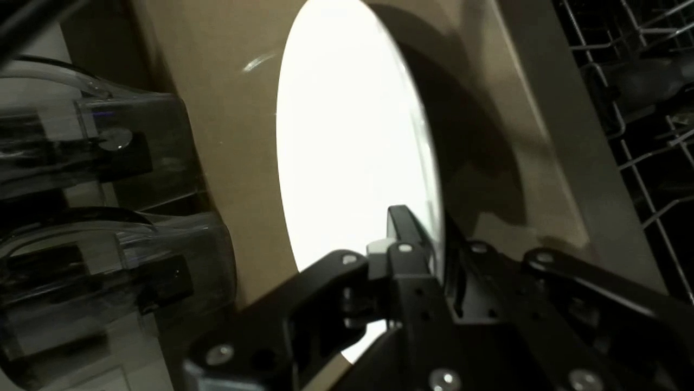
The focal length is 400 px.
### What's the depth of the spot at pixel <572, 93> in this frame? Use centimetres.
Looks like 15.9 cm.

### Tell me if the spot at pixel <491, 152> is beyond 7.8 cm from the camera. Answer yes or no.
Yes

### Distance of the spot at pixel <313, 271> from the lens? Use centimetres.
11.4 cm.

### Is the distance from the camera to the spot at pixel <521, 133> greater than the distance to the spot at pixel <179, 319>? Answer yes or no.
No

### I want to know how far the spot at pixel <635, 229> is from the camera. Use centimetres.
It's roughly 15.9 cm from the lens.

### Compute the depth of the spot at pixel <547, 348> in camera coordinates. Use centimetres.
The spot at pixel <547, 348> sits about 7.7 cm away.

